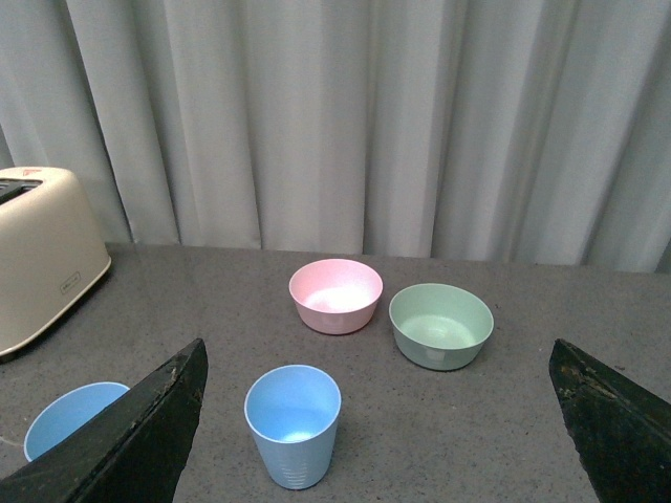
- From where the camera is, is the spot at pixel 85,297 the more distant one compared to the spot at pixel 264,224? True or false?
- False.
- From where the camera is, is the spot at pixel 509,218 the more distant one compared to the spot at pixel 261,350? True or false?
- True.
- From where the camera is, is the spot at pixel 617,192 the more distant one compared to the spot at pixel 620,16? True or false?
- True.
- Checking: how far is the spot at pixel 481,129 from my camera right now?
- About 60.2 centimetres.
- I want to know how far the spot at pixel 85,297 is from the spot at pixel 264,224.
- About 28.2 centimetres.
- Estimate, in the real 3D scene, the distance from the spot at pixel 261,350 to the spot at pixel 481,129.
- About 43.4 centimetres.
